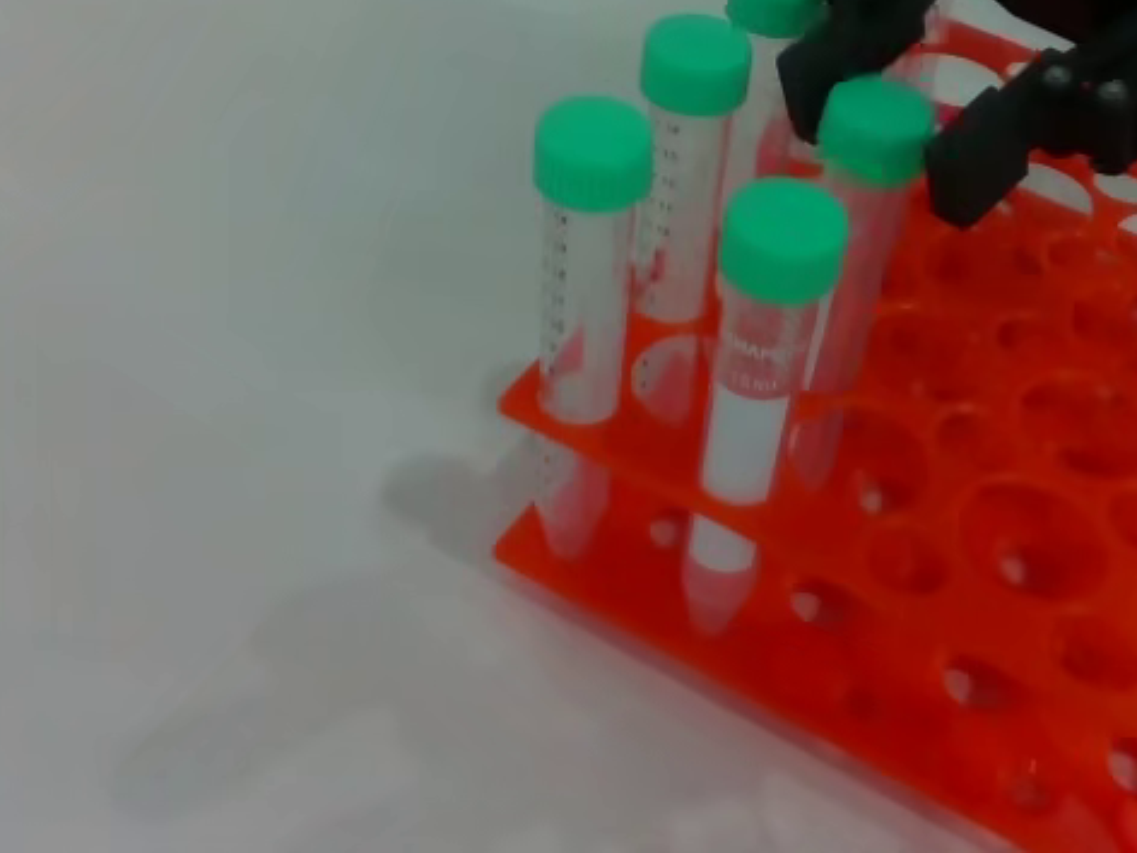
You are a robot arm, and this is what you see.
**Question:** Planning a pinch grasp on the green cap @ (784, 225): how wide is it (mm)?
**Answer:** 20 mm.

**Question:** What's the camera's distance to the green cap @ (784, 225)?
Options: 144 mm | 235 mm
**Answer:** 235 mm

